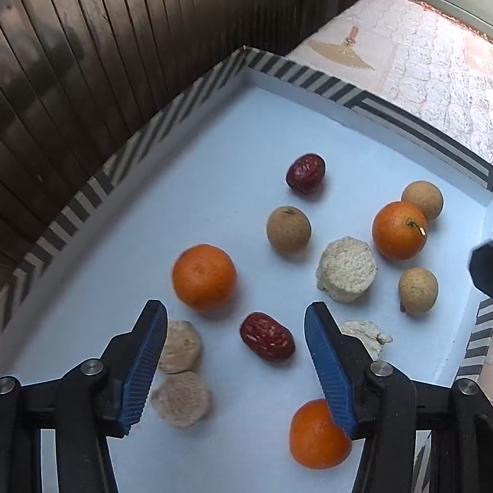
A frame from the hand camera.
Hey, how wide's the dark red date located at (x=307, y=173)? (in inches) 0.8
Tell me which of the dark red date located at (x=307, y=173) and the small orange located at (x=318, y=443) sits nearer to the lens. small orange
